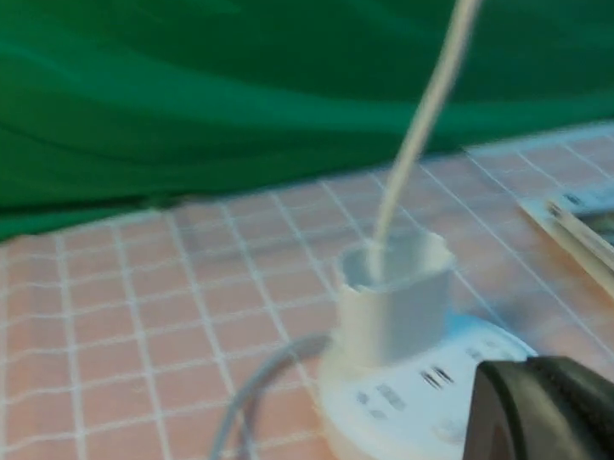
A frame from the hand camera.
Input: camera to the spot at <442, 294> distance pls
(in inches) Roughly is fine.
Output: Close to 18 inches.
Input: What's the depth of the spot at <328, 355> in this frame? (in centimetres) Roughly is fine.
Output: The camera is 47 centimetres from the spot at <328, 355>.
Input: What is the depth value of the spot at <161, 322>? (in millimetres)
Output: Around 545 millimetres.
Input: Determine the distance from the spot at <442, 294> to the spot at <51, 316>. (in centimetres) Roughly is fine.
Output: Roughly 28 centimetres.
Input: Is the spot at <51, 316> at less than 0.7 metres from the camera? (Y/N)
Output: Y
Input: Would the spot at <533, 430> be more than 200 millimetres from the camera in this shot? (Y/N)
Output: N
